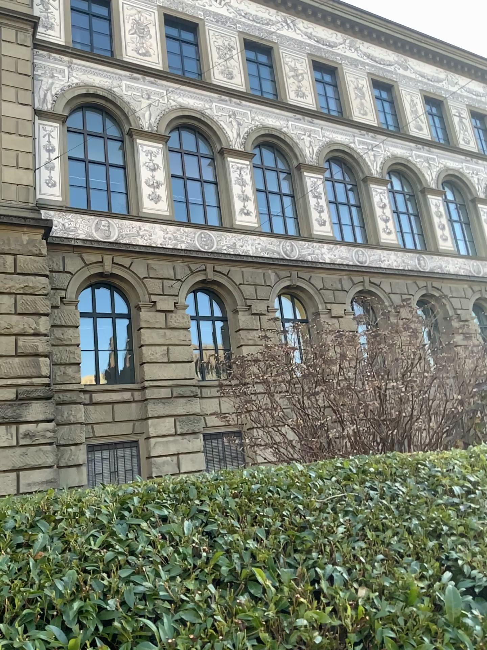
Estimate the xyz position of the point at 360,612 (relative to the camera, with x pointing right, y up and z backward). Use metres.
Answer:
(0.30, -0.75, -1.37)

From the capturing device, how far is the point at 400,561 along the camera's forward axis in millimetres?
1606

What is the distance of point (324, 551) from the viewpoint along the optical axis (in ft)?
5.40

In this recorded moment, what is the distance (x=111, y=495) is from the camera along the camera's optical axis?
1.87 m

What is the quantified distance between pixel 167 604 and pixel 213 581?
0.16m

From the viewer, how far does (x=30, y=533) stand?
5.02 feet

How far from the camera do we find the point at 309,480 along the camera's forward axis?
2.17 metres

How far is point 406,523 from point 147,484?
0.96 meters

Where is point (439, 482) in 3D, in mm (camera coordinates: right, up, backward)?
(800, -669, -2193)

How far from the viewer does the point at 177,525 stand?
168 centimetres

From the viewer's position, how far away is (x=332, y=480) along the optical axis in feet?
7.16

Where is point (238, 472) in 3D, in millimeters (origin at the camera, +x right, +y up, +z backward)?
(-17, -649, -2268)

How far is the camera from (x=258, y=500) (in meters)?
1.92

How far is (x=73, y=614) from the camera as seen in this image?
1257 mm
